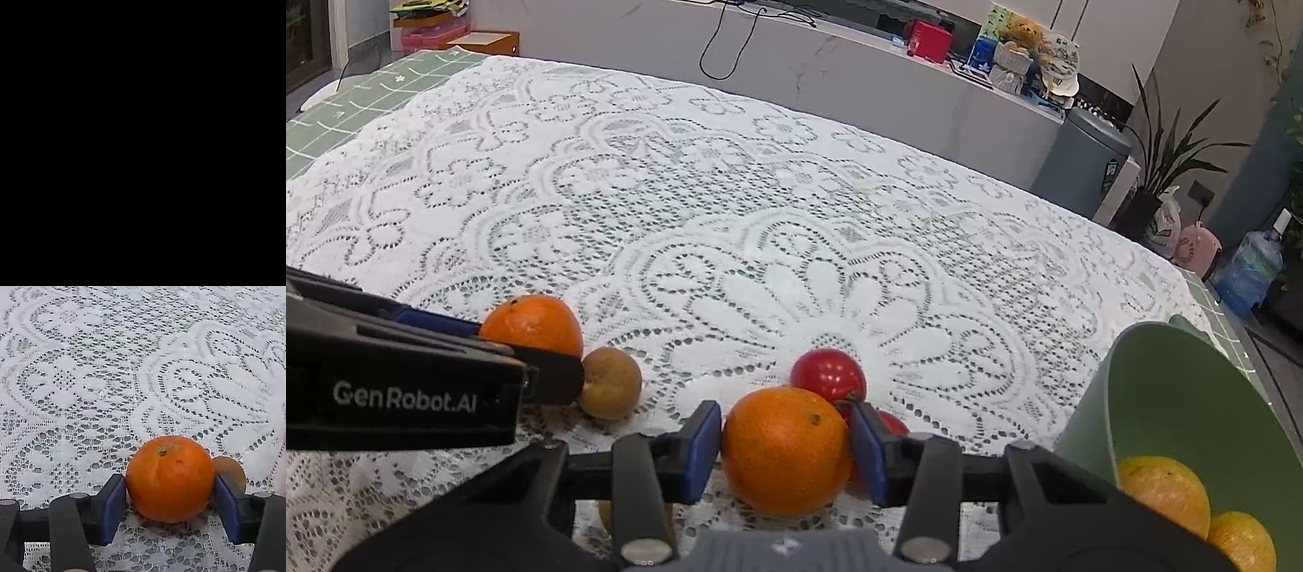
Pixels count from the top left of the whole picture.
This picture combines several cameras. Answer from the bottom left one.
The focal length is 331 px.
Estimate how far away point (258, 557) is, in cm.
6.9
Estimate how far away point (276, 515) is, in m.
0.09
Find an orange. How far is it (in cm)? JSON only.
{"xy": [169, 477], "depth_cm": 13.9}
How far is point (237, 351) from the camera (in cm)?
29.8
